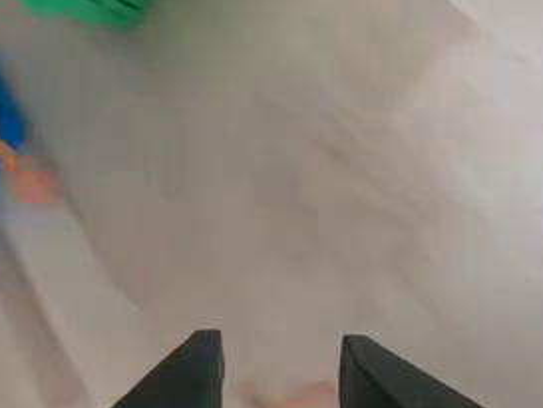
* **camera-nearest of the surface at (64, 403) and the surface at (376, 349):** the surface at (376, 349)
* **the surface at (273, 399) depth from viewpoint:** 26.3 cm
* **depth to the surface at (22, 265):** 33.5 cm
* **distance camera to the surface at (295, 74):** 28.3 cm
* **the surface at (327, 329)/the surface at (130, 323) farther from lens:** the surface at (130, 323)
